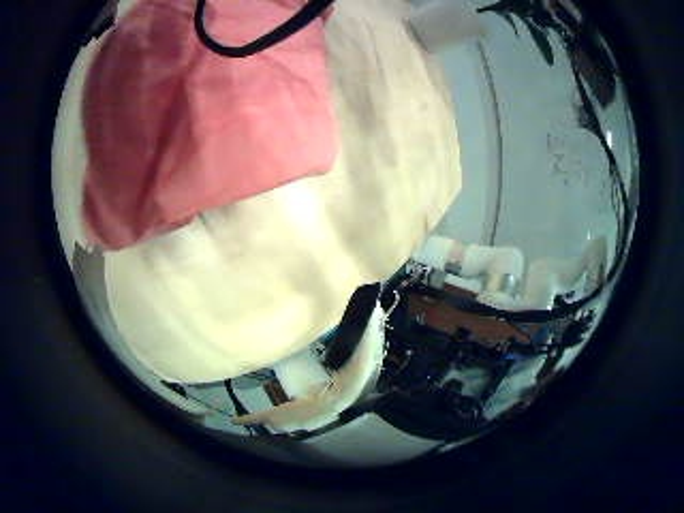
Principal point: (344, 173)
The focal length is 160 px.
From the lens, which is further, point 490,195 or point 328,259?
point 490,195

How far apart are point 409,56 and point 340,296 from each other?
1.802 ft

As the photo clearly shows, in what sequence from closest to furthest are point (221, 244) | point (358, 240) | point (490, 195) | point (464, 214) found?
point (221, 244) < point (358, 240) < point (490, 195) < point (464, 214)

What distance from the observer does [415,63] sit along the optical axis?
0.36 m

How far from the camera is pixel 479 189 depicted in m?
0.90

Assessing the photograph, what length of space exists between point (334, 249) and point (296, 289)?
8.2 cm

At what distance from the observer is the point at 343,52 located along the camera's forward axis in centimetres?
22.3

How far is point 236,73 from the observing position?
0.10 metres

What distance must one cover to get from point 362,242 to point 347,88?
250mm

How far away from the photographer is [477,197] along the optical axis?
0.93m

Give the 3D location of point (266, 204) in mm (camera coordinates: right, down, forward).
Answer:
(-89, 35, 170)

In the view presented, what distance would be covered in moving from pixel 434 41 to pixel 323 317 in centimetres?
72.8

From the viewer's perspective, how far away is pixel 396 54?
12.07 inches

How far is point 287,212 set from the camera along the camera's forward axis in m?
0.19

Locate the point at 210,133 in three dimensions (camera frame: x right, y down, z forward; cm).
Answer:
(-10.0, -3.0, 9.6)

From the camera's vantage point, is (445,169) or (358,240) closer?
(358,240)

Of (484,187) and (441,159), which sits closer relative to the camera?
(441,159)

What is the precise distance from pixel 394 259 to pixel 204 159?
1.210 feet

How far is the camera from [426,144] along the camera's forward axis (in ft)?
1.25

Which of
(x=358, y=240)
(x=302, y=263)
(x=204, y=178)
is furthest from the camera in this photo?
(x=358, y=240)

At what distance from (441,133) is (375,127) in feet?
0.99

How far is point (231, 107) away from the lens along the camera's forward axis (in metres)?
0.10

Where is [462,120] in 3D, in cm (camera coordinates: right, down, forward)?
(74.3, -33.0, 84.6)
